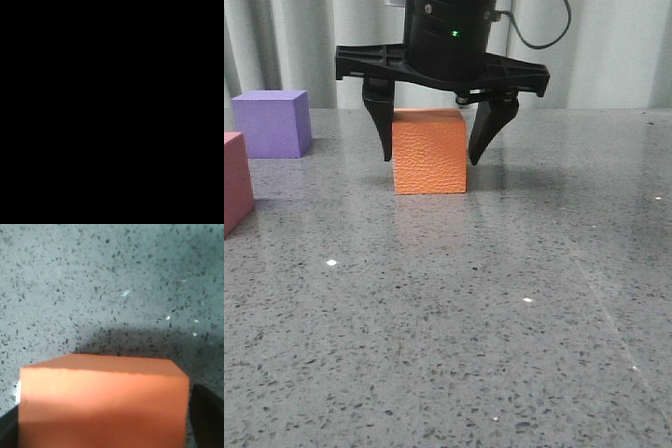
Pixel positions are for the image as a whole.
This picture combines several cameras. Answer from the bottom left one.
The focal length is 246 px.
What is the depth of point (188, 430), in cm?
14.1
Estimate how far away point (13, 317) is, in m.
0.151
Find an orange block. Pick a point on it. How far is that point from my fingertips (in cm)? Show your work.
Where the fingertips would meet: at (124, 405), depth ≈ 11.7 cm
Orange block: at (102, 409), depth ≈ 8.5 cm
Forward = object depth − fingertip depth = 8.5 − 11.7 = -3.2 cm
Right of the fingertips ≈ -0.8 cm
Down from the fingertips ≈ -0.7 cm
Straight-line distance = √(forward² + right² + down²) = √((-3.2)² + (-0.8)² + (-0.7)²) = 3.4 cm
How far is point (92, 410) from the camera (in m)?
0.085
